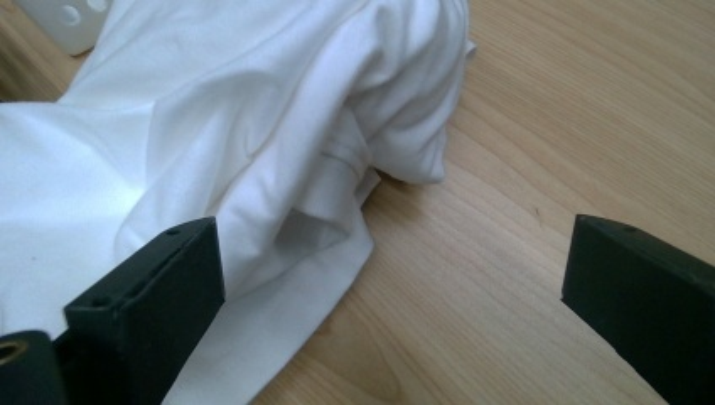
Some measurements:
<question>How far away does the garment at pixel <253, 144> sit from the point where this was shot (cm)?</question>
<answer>10.6 cm</answer>
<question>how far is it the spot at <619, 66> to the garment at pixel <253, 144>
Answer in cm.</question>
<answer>22.2 cm</answer>
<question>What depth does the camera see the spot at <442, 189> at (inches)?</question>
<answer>6.9 in</answer>
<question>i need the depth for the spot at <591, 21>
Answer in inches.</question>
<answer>9.0 in</answer>
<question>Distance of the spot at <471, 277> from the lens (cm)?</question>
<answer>15.7 cm</answer>
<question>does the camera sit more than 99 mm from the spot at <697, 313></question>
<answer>no</answer>
